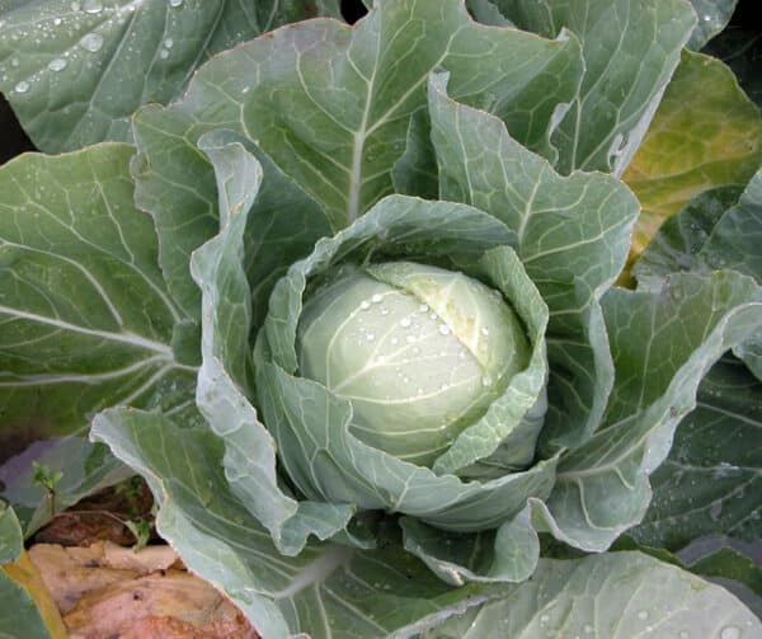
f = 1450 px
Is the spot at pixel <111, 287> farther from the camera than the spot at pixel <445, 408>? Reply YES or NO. YES
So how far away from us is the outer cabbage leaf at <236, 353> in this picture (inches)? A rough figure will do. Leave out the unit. 39
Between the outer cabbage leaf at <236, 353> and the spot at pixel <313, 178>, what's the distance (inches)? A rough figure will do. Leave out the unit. 6
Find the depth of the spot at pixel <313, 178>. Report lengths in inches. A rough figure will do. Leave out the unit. 42
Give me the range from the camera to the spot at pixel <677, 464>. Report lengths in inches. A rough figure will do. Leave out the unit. 46
